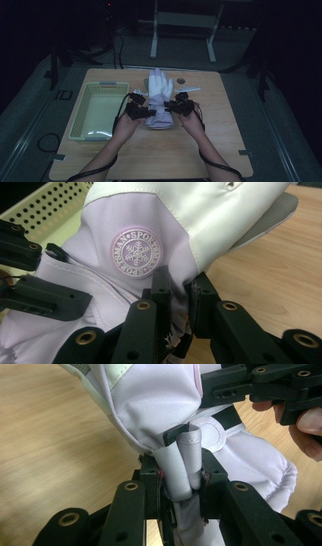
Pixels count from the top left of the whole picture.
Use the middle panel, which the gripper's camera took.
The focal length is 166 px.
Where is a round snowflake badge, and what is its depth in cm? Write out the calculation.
Location: (137, 252)
Edges: (118, 269), (152, 235)
Apparent span = sqrt((152 - 118)**2 + (269 - 235)**2) = 48 px
True span ~ 2.7 cm
Distance = focal length * true span / apparent span = 166 * 2.7 / 48 = 9.3 cm
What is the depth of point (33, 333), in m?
0.092
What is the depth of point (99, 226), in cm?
8.8
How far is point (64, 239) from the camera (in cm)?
36.3
